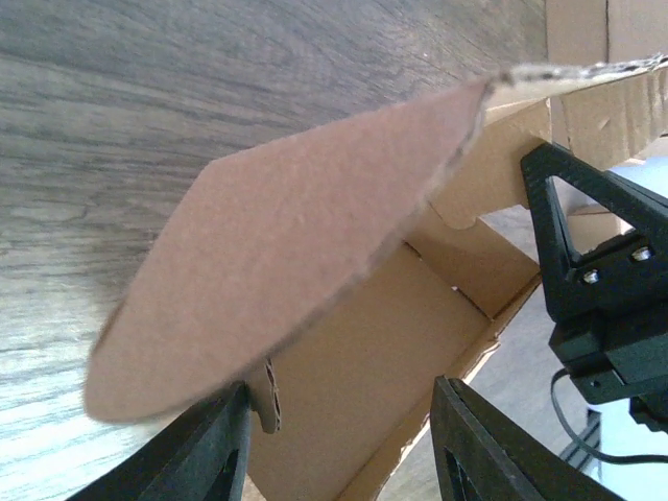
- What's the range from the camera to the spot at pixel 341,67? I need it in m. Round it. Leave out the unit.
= 0.25
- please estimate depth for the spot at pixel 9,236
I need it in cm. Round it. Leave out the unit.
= 14
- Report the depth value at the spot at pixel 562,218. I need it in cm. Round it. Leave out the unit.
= 20
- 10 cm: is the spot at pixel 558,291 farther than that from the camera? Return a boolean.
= true
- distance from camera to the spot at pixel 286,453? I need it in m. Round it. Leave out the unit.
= 0.15
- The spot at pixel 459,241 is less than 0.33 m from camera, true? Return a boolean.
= true
